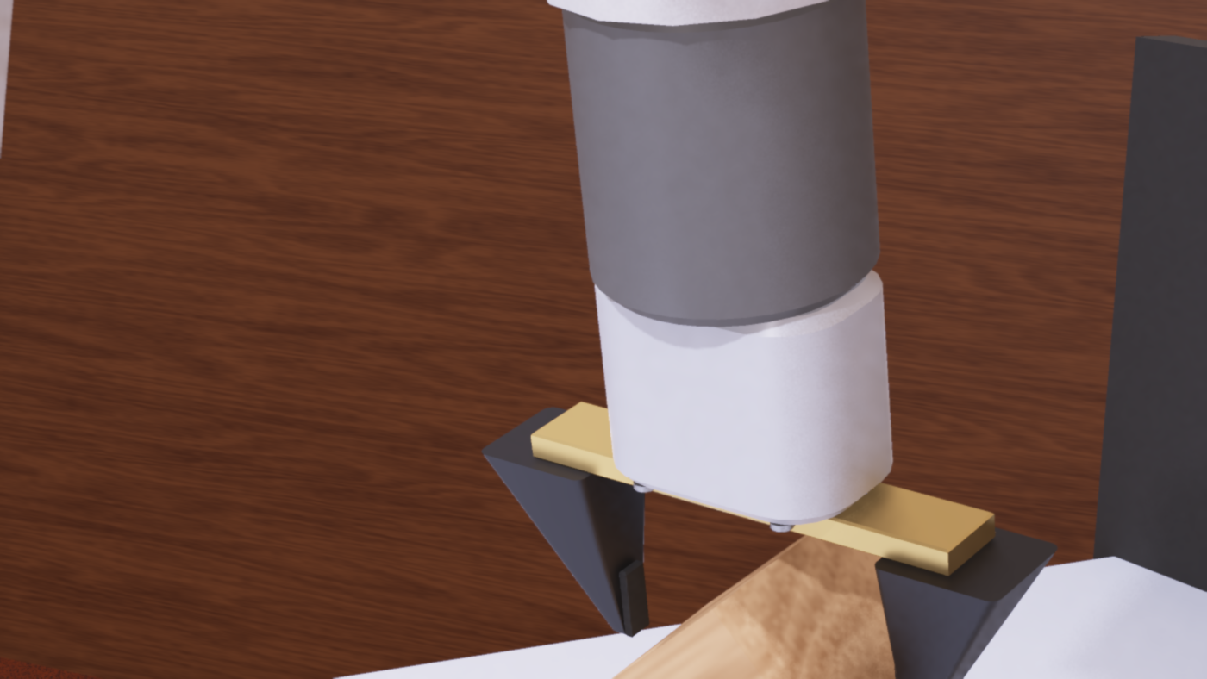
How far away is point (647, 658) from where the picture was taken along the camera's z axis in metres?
0.573

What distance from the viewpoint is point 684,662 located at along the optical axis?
56.7 cm

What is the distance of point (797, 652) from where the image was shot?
1.843 feet

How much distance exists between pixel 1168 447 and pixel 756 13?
0.632 metres

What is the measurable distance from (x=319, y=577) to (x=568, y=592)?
0.343m

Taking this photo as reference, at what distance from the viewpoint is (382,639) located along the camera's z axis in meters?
3.445

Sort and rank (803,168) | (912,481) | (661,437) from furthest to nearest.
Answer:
1. (912,481)
2. (661,437)
3. (803,168)

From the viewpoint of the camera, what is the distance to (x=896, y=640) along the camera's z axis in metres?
0.548

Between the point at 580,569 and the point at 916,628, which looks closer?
the point at 916,628

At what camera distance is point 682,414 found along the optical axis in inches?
21.50

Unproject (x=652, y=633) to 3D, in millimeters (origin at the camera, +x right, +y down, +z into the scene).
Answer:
(17, 105, 994)

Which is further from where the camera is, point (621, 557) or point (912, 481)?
point (912, 481)

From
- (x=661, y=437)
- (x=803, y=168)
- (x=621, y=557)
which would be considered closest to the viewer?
(x=803, y=168)

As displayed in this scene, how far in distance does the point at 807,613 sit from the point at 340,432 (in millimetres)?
2873

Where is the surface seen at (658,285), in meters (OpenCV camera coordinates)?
(0.010, -0.010, 0.522)

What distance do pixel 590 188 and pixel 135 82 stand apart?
299.4 cm

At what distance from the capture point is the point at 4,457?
3.638m

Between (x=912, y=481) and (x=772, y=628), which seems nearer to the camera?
(x=772, y=628)

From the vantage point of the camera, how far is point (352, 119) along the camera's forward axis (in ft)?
10.936

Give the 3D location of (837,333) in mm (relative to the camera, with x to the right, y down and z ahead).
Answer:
(44, -1, 528)

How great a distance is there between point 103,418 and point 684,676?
3065 millimetres

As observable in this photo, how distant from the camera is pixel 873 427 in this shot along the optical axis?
54.5 cm

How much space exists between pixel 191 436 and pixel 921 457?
0.961 meters
